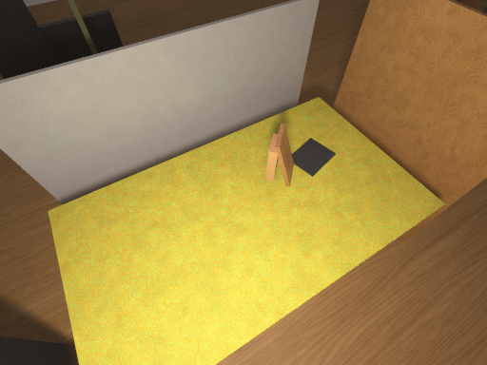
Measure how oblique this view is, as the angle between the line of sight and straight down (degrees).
About 35°
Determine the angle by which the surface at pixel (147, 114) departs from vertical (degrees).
About 0°
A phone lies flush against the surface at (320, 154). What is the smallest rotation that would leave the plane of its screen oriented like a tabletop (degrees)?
About 0°
